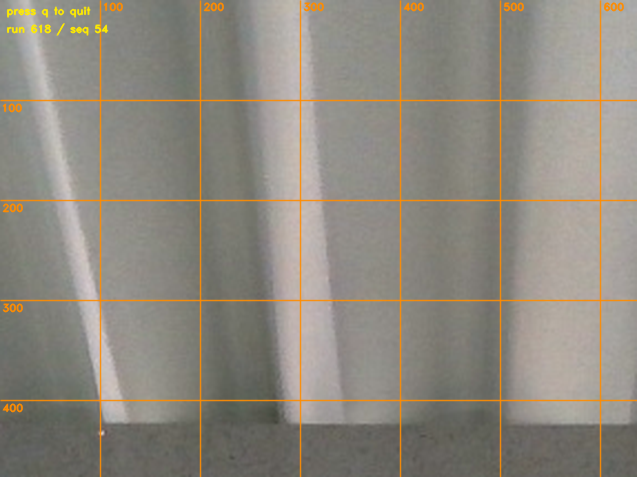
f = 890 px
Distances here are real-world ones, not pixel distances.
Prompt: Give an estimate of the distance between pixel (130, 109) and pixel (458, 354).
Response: 27.8 cm.

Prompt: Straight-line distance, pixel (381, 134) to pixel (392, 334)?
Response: 14.2 cm.

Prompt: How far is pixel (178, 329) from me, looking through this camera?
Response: 62.5 cm.

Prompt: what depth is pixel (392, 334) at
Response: 60.1 cm.

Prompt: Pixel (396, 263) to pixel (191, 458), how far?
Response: 19.1 cm.

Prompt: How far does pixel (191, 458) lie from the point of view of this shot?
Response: 59.6 cm.

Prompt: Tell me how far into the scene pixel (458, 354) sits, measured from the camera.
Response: 63.3 cm.

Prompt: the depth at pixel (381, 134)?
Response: 53.7 cm.

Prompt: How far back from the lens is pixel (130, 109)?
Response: 55.2 cm.

